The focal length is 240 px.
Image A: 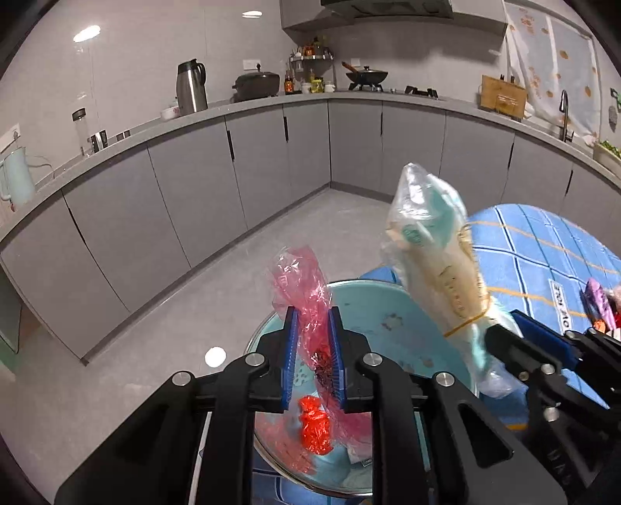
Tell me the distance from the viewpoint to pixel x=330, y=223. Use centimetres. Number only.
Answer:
148.9
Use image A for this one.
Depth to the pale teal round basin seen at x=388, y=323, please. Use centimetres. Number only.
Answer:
28.7
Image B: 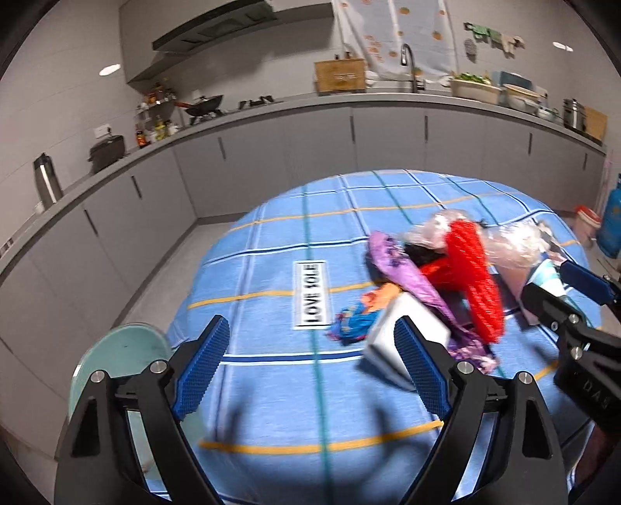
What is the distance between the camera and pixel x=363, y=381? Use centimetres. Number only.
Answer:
16.6
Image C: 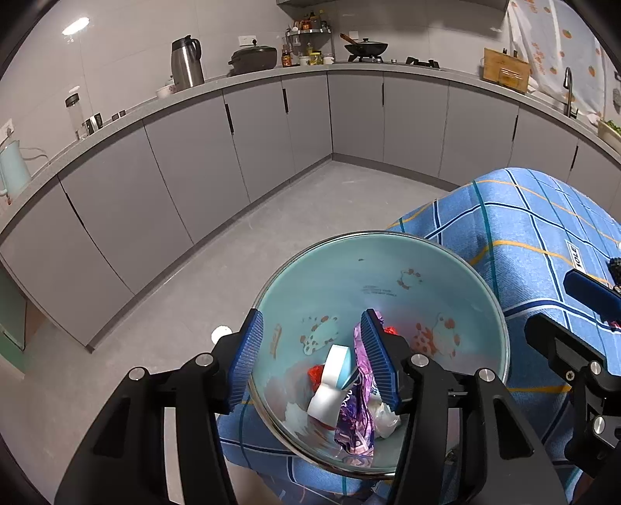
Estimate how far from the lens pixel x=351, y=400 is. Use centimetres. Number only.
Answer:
19.6
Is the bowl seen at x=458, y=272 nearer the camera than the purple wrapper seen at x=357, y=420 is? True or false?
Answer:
False.
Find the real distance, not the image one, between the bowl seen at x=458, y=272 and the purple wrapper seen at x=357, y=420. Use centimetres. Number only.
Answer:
17.0
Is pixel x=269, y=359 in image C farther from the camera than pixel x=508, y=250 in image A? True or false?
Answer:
False.
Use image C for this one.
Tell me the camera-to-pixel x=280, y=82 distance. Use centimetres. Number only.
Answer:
106.7
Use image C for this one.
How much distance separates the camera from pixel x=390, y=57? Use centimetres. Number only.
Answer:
132.0
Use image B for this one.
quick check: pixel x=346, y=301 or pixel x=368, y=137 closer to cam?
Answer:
pixel x=346, y=301
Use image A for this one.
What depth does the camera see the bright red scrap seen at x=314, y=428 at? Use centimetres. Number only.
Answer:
29.0
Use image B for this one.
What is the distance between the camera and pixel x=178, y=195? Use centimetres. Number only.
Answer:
151.6
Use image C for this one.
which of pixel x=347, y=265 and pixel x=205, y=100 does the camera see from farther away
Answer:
pixel x=205, y=100
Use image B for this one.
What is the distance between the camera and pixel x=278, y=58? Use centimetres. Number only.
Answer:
139.5
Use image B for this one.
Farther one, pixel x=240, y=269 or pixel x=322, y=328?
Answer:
pixel x=240, y=269
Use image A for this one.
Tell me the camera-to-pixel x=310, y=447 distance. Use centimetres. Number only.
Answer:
27.0
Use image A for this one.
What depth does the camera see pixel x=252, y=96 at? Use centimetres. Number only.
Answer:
125.8
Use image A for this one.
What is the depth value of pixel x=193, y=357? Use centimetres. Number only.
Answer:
81.5
